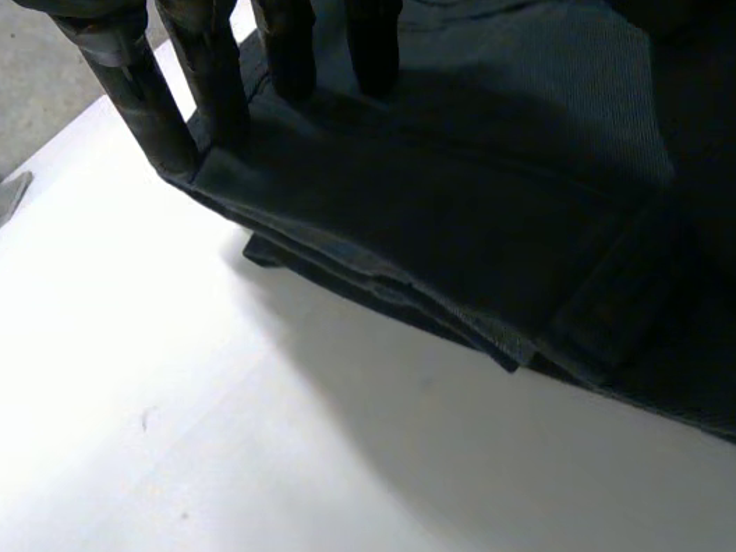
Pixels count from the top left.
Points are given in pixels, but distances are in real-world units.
> Please give distance of pixel column 200, row 407 from pixel column 28, row 39.
548 millimetres
> How far away from the viewer does pixel column 28, row 39 sit?
565 millimetres
> How much distance separates the camera from pixel column 16, row 299?
333 millimetres
> What is the depth value of pixel column 449, row 526?
121 millimetres
> Is it the case that pixel column 170, row 485 lies farther from the camera than pixel column 722, row 512? Return a boolean.
True
> How far off is pixel column 200, row 407 from whoever took this picture?
186 millimetres
> Estimate, in the real 3D scene, the distance from pixel column 16, row 299 to pixel column 722, row 512.
365 millimetres
> If you measured straight from pixel column 449, row 526 to pixel column 29, row 240 with a ruler, what would you get?
383 millimetres
